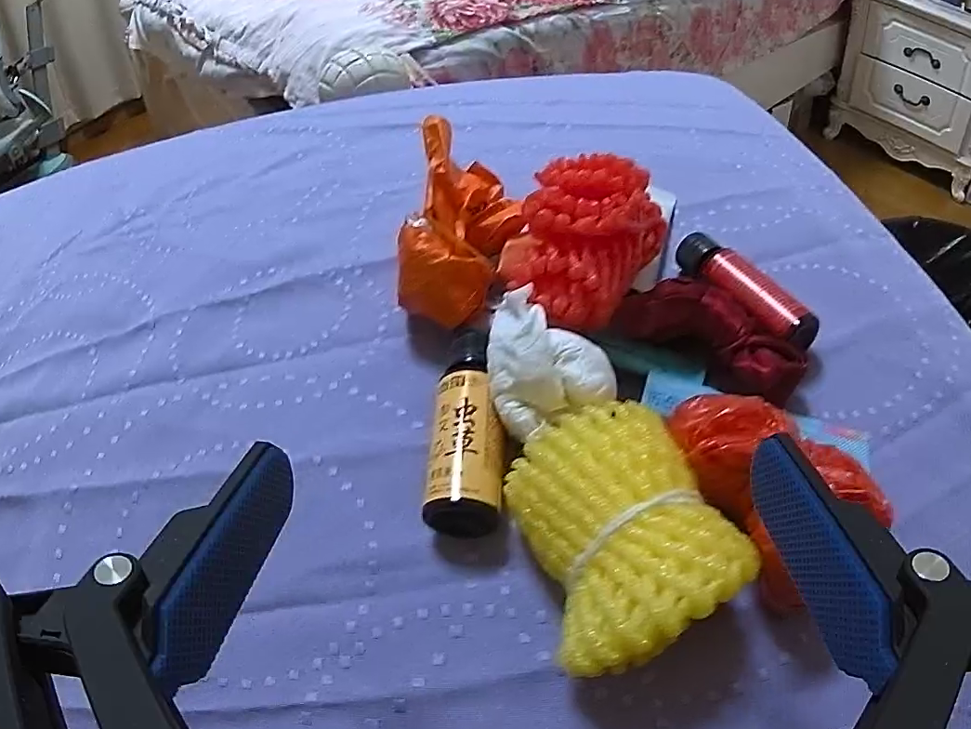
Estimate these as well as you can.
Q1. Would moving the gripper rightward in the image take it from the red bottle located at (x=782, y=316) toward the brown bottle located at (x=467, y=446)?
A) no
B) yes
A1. A

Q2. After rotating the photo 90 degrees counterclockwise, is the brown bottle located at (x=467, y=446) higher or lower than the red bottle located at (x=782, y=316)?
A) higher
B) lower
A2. B

